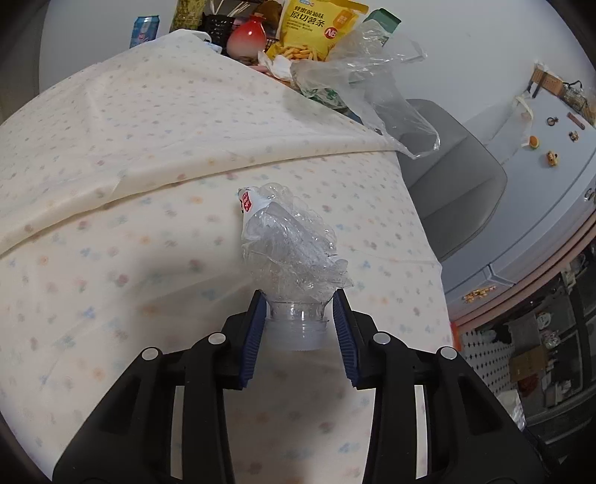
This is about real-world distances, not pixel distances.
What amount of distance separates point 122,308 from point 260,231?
90 millimetres

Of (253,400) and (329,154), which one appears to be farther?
(329,154)

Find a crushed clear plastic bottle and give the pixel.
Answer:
(291, 242)

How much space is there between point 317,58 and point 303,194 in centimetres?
52.5

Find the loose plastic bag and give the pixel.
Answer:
[372, 86]

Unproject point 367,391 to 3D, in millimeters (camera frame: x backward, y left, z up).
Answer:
(-119, -45, -100)

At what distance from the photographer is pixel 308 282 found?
11.3 centimetres

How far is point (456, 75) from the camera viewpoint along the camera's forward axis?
582 millimetres

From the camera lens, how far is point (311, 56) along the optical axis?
1.540 ft

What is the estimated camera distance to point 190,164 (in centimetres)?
15.1

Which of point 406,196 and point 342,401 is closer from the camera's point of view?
point 342,401

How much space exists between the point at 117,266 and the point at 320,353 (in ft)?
0.44

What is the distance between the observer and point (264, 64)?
446 mm

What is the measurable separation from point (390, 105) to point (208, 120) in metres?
0.34

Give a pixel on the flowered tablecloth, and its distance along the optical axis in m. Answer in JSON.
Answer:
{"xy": [148, 260], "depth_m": 0.115}

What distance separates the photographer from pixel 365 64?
0.21 m

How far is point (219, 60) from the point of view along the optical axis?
0.27 m

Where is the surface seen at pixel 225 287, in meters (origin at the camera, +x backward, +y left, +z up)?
(-0.127, 0.042, -0.029)

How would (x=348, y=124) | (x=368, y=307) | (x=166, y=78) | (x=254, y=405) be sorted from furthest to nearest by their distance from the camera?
(x=348, y=124), (x=166, y=78), (x=368, y=307), (x=254, y=405)

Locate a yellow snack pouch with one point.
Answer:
[317,29]

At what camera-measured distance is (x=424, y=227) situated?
54.9 cm
